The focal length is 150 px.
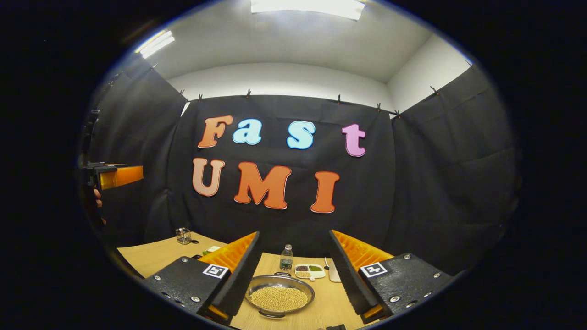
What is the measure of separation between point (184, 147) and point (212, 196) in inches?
21.13

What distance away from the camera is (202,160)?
908 mm

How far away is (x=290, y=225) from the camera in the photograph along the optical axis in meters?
0.86

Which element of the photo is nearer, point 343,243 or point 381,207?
point 343,243

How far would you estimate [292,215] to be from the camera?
0.87 metres

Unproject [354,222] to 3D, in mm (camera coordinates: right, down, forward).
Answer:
(397, 402, 859)

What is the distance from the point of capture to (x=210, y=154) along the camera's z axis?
3.031ft

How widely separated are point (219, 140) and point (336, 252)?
3.461ft

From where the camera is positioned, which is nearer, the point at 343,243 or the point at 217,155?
the point at 343,243

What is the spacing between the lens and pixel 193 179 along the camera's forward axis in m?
0.89

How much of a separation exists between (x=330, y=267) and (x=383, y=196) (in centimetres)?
63.1

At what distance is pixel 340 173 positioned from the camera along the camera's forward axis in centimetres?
89.7

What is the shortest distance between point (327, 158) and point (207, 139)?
88.0cm

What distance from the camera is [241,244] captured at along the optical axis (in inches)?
4.19

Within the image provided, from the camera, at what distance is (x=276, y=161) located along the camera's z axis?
0.91 m

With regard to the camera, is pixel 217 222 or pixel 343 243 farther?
pixel 217 222

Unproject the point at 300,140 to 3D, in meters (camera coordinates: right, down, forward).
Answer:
(0.037, -0.203, 0.933)

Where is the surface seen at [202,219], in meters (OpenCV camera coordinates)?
(-0.662, 0.416, 0.856)

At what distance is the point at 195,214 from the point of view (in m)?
0.86

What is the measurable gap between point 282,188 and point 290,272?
558 millimetres

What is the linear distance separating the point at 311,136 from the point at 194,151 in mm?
883
